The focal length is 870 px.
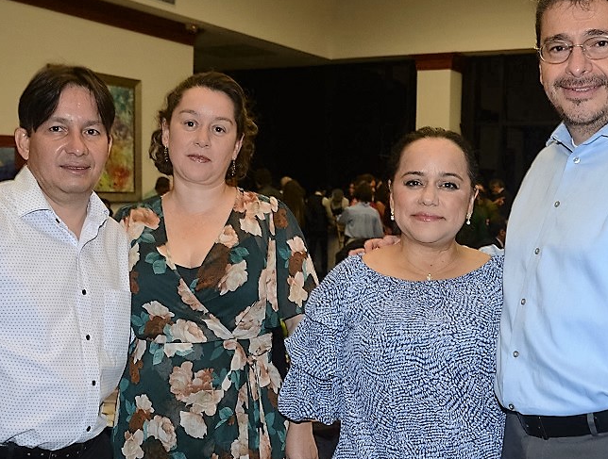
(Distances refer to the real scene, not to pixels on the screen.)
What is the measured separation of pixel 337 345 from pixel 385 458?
31 centimetres

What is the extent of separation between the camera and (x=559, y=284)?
5.73ft

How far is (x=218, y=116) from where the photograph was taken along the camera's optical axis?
101 inches

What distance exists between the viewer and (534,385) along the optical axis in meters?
1.78

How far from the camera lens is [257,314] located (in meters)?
2.47

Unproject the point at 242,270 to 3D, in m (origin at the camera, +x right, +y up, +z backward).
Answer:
(-0.17, -0.12, -2.46)

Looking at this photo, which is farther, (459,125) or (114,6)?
(459,125)

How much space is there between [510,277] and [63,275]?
1.06 meters

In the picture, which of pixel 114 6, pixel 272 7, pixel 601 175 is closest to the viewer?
pixel 601 175

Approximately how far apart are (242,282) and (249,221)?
197 millimetres

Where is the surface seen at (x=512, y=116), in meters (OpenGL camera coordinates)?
(3.63, 1.97, -15.17)

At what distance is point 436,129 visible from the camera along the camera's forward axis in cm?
231

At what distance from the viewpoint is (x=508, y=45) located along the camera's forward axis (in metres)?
14.0

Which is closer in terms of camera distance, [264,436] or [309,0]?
[264,436]

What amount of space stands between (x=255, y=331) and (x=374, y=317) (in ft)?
1.65

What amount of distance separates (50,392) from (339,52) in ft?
45.5

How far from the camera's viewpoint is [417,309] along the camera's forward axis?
6.76 feet

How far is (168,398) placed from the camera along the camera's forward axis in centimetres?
237

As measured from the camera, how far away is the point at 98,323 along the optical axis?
2.18 m

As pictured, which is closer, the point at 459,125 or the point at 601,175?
the point at 601,175

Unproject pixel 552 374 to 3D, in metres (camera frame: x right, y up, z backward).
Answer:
(0.50, -0.29, -1.74)

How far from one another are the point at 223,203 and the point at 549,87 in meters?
1.07

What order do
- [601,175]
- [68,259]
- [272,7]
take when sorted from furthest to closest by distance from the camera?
[272,7] → [68,259] → [601,175]
